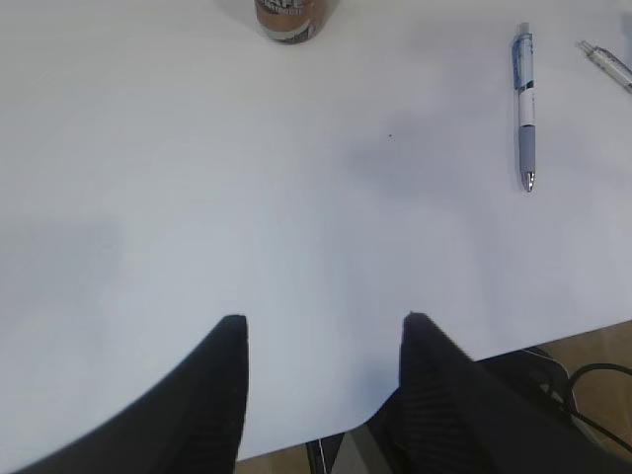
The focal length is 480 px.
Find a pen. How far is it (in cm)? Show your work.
Pixel: (523, 44)
Edge pixels: (522, 24), (526, 189)
Span in pixels = √((526 − 522)² + (189 − 24)²) = 165 px
True span ≈ 14.9 cm
Depth = focal length × true span / span in pixels = 480 × 14.9 / 165 = 43.3 cm
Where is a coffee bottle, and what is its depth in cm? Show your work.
Pixel: (290, 22)
Edge pixels: (260, 21), (321, 21)
Span in pixels = 321 − 260 = 61 px
True span ≈ 4.9 cm
Depth = focal length × true span / span in pixels = 480 × 4.9 / 61 = 38.6 cm
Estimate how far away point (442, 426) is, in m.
0.090
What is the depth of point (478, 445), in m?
0.071
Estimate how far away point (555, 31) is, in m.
0.432
